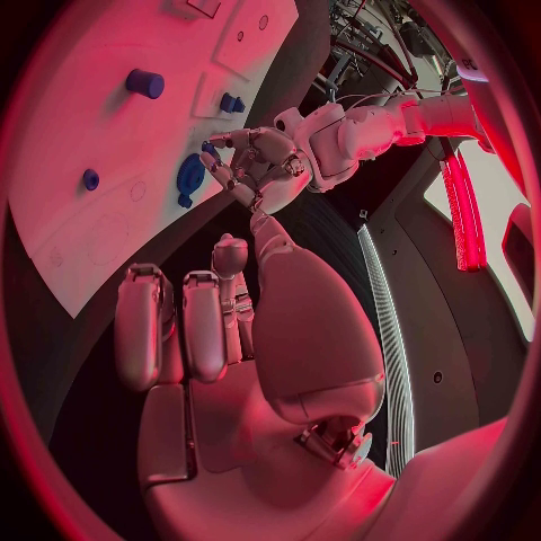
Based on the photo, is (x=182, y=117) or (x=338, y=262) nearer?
(x=182, y=117)

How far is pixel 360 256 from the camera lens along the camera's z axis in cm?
237.5

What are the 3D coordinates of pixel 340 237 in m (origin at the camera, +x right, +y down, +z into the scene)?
(1.159, -0.410, 2.174)

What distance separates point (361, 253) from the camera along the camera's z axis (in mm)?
2531

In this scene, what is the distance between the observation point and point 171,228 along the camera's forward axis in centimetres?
26.6

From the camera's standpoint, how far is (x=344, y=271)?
66.11 inches

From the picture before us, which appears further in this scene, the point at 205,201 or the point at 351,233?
the point at 351,233

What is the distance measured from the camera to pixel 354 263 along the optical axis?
6.663 ft

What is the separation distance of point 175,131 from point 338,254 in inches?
77.60

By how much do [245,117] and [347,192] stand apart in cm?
313.5

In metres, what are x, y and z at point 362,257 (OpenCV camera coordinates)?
(1.742, -0.183, 2.428)

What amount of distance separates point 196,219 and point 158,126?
0.823ft

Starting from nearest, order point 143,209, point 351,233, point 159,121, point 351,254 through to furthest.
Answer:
1. point 159,121
2. point 143,209
3. point 351,254
4. point 351,233

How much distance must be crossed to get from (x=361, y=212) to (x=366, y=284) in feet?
5.022

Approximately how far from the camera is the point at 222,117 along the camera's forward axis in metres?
0.198

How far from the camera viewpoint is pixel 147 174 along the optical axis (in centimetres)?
14.1

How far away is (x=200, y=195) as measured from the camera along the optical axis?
30.0cm

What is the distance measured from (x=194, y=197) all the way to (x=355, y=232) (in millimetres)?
3451

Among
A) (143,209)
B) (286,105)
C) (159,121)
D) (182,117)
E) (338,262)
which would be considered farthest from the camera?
(338,262)

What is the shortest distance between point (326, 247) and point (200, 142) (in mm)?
1677

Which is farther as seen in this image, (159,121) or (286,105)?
(286,105)

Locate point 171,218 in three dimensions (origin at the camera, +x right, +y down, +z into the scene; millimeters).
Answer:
(-177, -78, 246)

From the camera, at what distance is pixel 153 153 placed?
13.3 centimetres
